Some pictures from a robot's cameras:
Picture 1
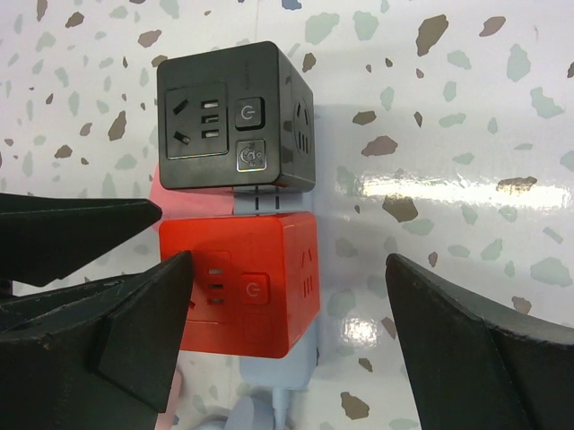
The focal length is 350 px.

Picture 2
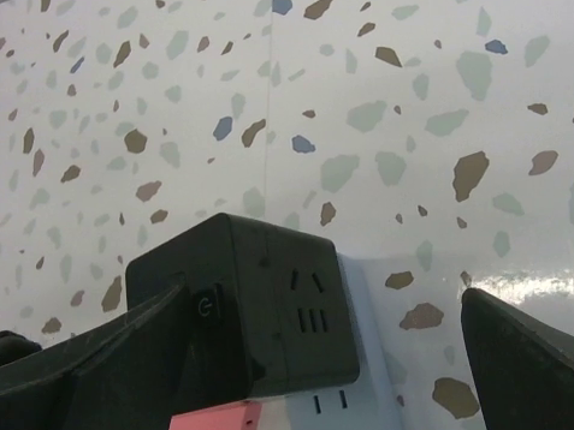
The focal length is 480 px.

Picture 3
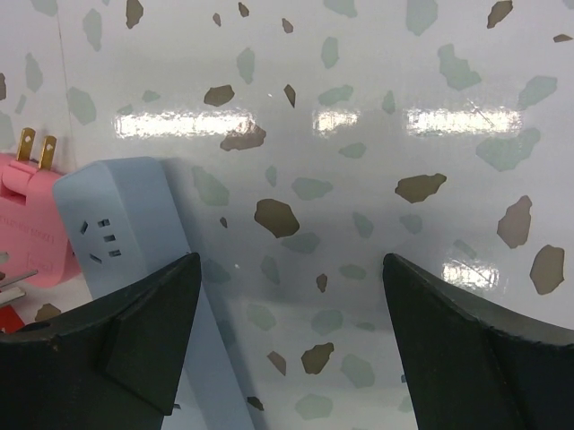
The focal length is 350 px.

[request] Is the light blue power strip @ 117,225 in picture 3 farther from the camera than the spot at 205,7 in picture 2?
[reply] no
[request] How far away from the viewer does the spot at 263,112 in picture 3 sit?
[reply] 0.150m
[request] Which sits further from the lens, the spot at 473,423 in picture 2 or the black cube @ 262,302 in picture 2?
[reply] the spot at 473,423 in picture 2
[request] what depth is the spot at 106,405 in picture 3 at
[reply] 0.078m
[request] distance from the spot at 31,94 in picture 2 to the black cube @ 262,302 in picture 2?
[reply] 0.334m
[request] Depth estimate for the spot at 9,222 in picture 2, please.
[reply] 0.378m
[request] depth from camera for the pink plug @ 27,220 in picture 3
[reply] 0.167m
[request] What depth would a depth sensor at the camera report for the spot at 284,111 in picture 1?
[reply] 0.145m
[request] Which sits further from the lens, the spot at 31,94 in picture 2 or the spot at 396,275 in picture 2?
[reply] the spot at 31,94 in picture 2
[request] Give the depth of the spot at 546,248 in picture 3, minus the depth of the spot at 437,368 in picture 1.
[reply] 0.041m
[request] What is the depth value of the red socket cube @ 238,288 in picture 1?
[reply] 0.146m
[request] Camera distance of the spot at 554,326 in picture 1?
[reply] 0.072m
